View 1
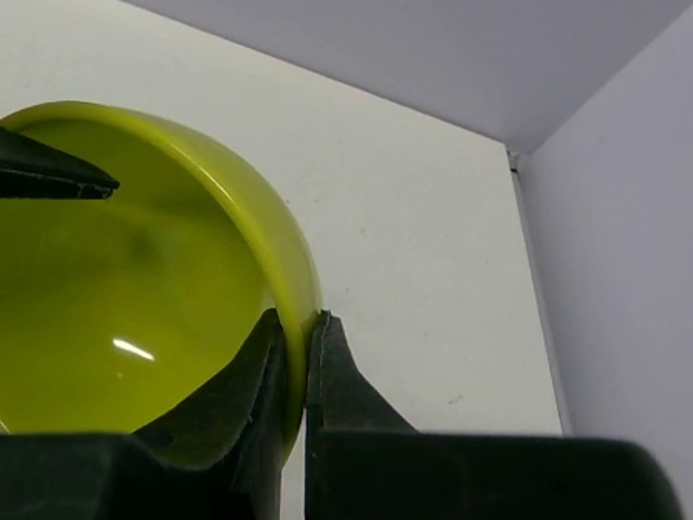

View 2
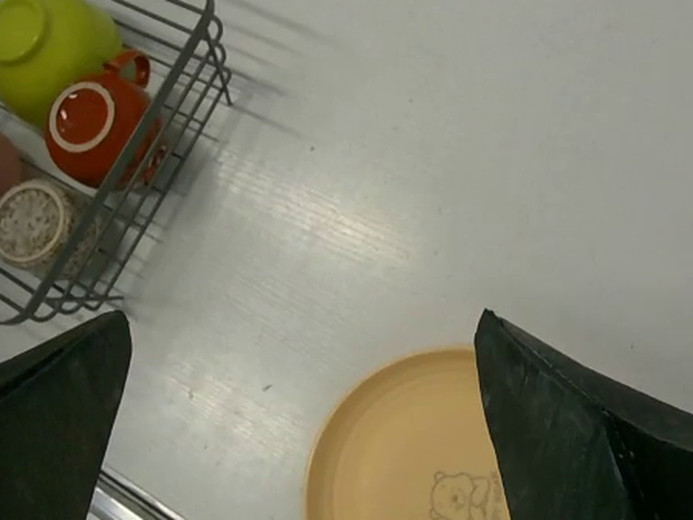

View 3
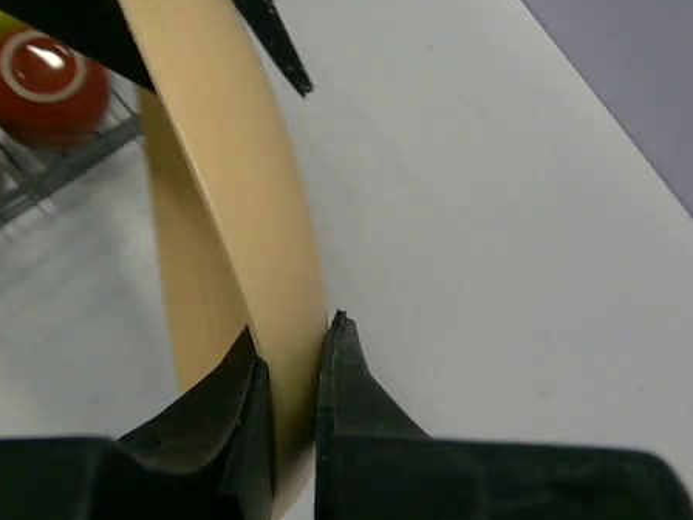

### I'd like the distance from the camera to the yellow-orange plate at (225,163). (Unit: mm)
About 107 mm.

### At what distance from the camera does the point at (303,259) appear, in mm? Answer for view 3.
Estimated at 122 mm.

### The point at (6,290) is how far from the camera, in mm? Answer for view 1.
I'd say 173 mm.

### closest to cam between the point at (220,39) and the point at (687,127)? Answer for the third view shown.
The point at (220,39), I think.

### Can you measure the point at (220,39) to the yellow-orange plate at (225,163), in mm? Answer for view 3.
Just about 28 mm.

